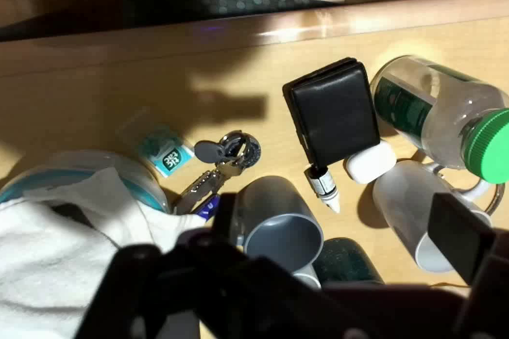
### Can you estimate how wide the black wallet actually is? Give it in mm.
around 88 millimeters

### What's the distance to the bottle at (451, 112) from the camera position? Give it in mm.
around 303 millimeters

